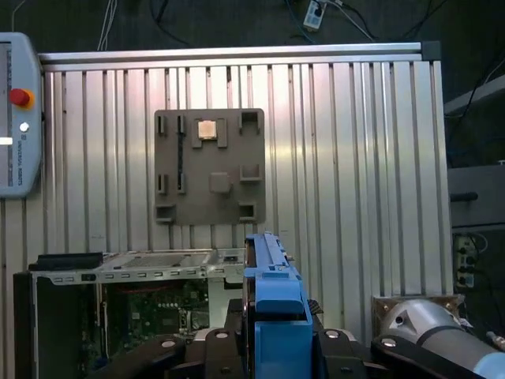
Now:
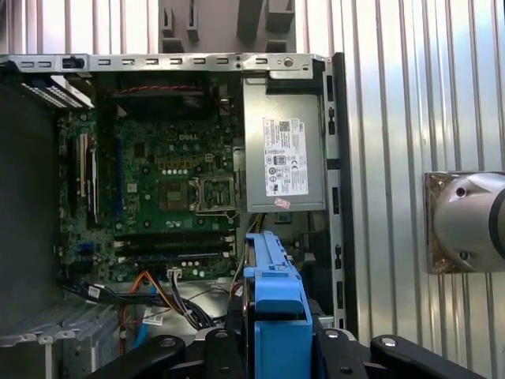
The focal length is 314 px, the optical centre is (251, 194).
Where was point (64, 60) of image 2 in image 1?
[82, 275]
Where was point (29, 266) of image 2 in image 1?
out of view
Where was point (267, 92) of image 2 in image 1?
[226, 287]
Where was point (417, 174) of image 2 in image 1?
[367, 298]
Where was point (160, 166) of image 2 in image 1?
[157, 300]
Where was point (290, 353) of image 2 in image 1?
moved
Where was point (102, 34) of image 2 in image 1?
[111, 190]
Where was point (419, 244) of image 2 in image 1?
hidden
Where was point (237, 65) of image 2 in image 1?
[202, 274]
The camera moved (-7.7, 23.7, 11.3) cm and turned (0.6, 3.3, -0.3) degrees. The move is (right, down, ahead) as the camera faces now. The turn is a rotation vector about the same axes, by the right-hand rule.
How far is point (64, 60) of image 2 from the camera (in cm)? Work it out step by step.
In image 1: (82, 275)
Lens distortion: small
Without the rotation = (82, 275) rotated by (-0.6, -3.3, 0.3) degrees = (57, 280)
Shift in y = 280 - 60 = 220 px
Pixels from centre = 280 - 194 = 86 px
Depth = (focal length * move down - pixels from centre * move ahead) / shift = (314 * 23.7 - 86 * 11.3) / 220 = (7441.8 - 971.8) / 220 = 6470 / 220 = 29.4 cm
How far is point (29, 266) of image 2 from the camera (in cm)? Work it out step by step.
In image 1: out of view, so can't triangulate
Estimated depth ≈ 35.1 cm
